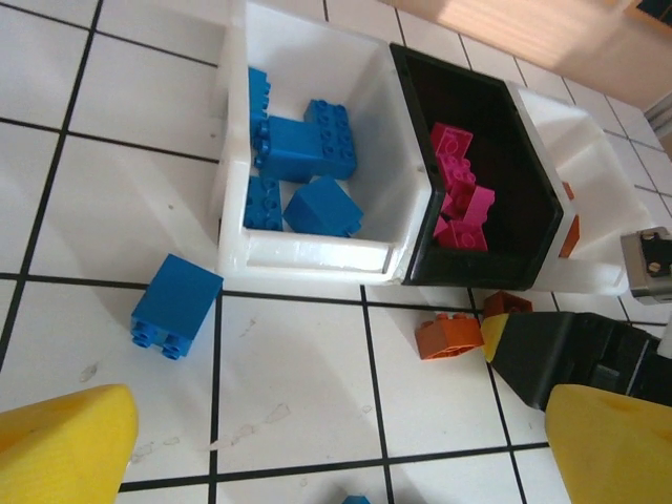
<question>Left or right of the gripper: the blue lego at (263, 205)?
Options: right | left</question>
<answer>left</answer>
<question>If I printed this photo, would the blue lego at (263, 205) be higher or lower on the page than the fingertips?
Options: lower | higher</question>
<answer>higher</answer>
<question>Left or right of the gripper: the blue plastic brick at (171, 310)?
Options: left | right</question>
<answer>left</answer>
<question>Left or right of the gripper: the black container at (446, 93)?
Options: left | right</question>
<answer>right</answer>
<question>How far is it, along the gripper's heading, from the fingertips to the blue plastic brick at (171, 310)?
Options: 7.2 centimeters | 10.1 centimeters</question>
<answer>10.1 centimeters</answer>
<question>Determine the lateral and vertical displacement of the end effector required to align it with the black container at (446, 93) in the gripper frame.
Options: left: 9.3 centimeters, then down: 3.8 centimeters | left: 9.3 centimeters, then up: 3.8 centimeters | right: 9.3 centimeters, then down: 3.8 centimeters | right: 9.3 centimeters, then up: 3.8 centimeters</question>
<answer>right: 9.3 centimeters, then up: 3.8 centimeters</answer>
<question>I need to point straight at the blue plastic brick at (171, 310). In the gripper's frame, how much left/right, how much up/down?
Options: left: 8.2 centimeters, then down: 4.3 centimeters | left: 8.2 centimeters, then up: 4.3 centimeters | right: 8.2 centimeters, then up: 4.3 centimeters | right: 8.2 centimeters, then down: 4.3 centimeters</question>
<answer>left: 8.2 centimeters, then down: 4.3 centimeters</answer>
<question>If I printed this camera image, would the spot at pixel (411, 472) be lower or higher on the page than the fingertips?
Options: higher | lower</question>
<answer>lower</answer>
